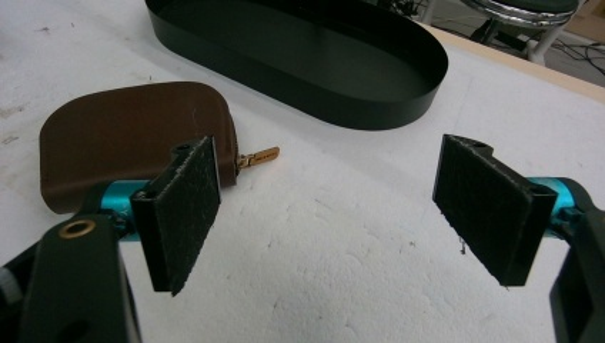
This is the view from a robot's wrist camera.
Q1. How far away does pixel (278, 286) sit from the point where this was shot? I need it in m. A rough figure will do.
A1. About 0.16 metres.

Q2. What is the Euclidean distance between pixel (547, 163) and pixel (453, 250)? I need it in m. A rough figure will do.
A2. About 0.13 metres.

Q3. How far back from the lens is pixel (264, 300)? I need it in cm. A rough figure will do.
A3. About 16 centimetres.

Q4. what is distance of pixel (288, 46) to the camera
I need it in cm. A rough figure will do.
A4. About 31 centimetres.

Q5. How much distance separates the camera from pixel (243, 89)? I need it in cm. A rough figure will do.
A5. About 26 centimetres.

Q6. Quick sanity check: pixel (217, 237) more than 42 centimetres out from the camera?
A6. No.

